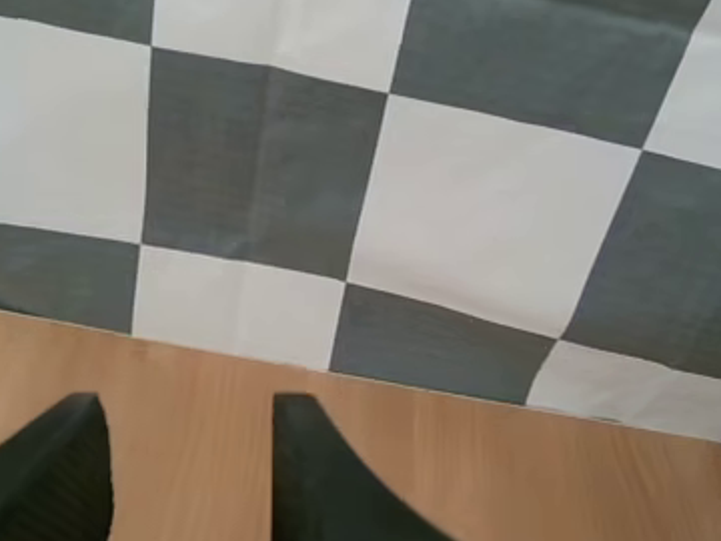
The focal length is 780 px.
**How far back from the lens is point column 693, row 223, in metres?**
0.500 m

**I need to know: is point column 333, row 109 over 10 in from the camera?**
yes

